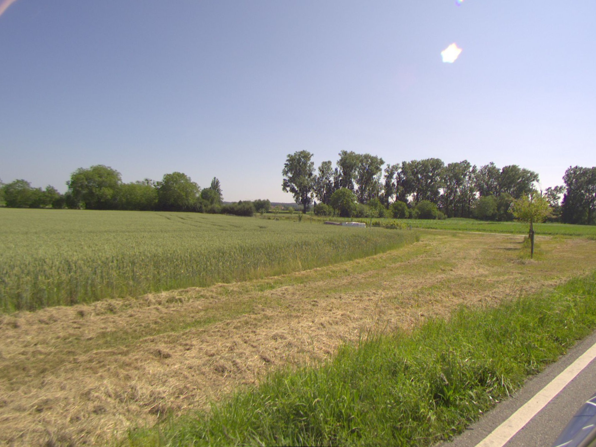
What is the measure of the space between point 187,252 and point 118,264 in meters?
2.27

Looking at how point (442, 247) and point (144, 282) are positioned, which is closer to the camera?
point (144, 282)

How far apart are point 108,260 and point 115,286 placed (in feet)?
3.11

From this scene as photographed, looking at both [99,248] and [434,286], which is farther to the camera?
[99,248]

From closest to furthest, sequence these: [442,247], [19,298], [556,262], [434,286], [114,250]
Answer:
1. [19,298]
2. [434,286]
3. [114,250]
4. [556,262]
5. [442,247]

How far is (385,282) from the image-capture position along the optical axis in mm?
11259

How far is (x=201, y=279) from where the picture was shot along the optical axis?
9.80 meters

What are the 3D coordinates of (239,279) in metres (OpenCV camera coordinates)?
(-1.67, 1.54, 10.65)

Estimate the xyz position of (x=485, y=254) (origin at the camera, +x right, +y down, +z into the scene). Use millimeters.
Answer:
(10115, 1599, 19891)

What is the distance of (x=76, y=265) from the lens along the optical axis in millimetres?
8340

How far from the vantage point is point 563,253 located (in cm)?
2153

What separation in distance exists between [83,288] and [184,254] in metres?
3.02

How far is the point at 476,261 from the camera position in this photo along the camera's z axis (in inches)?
688

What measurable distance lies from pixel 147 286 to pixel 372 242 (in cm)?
1291

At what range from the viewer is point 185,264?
9.76m

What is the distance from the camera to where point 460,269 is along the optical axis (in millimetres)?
14871

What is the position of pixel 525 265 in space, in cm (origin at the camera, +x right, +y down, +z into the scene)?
(1035, 185, 1671)

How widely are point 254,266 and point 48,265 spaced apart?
5396mm

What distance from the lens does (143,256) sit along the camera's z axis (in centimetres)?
986

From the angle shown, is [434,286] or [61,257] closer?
[61,257]

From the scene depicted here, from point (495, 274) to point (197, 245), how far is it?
1084 centimetres

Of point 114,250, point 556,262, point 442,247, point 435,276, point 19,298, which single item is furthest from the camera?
point 442,247

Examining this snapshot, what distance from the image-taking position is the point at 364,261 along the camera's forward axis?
15641 mm
